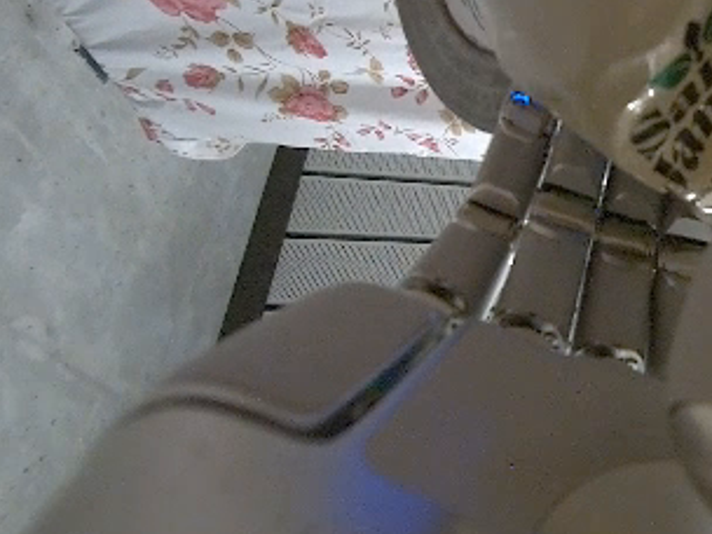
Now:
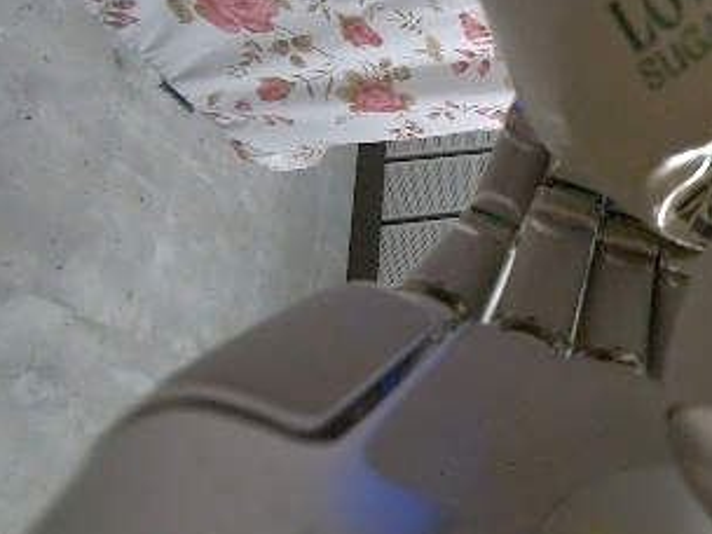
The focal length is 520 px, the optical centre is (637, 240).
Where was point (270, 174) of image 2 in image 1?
[174, 161]
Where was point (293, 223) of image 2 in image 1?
[187, 217]
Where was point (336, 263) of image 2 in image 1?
[226, 267]
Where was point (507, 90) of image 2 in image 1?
[440, 121]
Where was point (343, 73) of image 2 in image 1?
[279, 75]
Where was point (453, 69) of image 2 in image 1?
[391, 92]
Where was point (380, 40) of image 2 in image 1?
[324, 53]
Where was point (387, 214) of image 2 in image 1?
[294, 226]
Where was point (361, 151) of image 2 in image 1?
[279, 154]
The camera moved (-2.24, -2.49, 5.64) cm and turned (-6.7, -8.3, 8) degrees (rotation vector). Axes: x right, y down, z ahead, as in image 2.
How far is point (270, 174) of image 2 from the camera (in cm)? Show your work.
Same point in image 1: (174, 161)
Lens distortion: small
Corrected for the turn = (174, 161) rotated by (6.7, 8.3, -8) degrees = (279, 165)
Shift in x = 279 - 270 = 9 px, too small to triangulate
Depth by eye ≈ 111.4 cm
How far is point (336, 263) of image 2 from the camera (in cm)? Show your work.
Same point in image 1: (226, 267)
Lens distortion: small
Corrected for the turn = (226, 267) rotated by (6.7, 8.3, -8) degrees = (341, 253)
Shift in y = 253 - 263 = -10 px
Pixels from centre = 253 - 240 = 13 px
Depth = (focal length · move down - pixels from centre · move ahead) / shift = (520 · (-2.49) - 13 · 5.64) / (-10) = (-1294.8 - 73.32) / (-10) = -1368.12 / (-10) = 136.8 cm
